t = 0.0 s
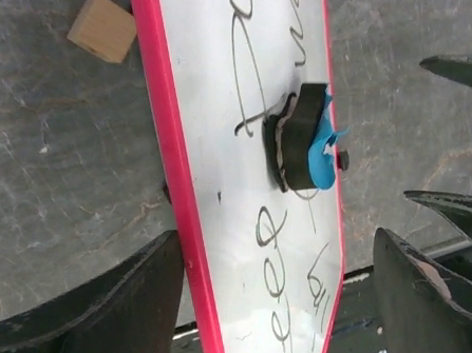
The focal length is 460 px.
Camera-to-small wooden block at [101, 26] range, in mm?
285
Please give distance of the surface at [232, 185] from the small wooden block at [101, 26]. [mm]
165
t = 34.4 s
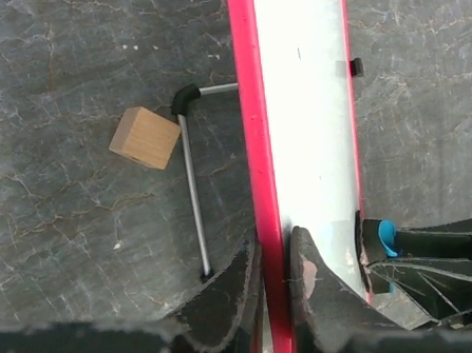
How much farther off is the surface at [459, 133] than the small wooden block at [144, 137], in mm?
214
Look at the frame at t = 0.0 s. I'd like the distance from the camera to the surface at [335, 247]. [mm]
399
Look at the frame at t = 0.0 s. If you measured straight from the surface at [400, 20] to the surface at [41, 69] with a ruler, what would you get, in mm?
332
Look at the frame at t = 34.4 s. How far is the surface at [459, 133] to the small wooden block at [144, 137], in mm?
379
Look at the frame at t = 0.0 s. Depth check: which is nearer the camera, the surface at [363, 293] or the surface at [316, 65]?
surface at [316, 65]
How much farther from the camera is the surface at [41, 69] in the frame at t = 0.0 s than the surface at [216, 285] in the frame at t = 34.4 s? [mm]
201
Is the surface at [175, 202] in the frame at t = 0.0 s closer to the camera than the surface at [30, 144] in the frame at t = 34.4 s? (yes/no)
Yes
